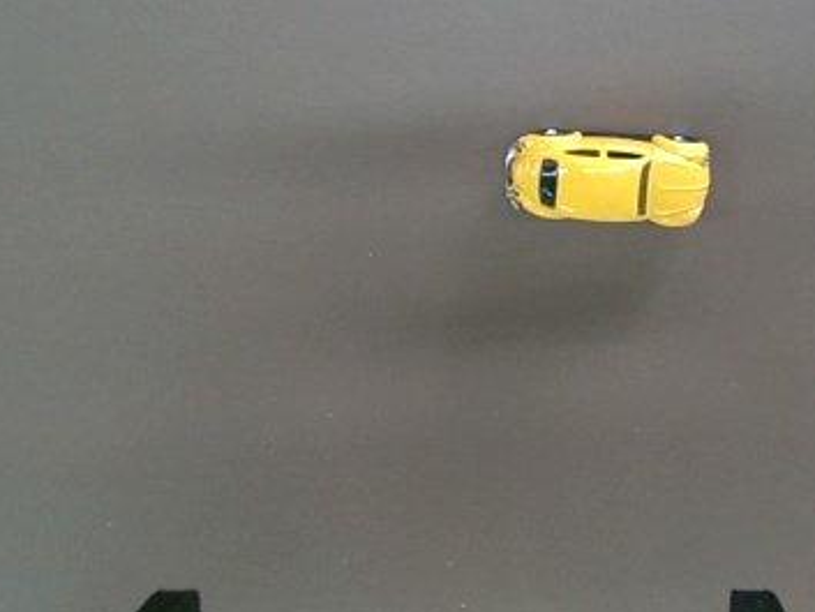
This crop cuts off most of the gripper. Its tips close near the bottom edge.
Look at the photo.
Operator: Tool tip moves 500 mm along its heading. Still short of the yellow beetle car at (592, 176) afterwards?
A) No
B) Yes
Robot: A) No
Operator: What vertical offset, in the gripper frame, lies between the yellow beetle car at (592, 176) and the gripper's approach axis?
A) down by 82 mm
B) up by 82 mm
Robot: B) up by 82 mm
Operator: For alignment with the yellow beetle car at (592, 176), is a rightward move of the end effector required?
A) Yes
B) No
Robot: A) Yes
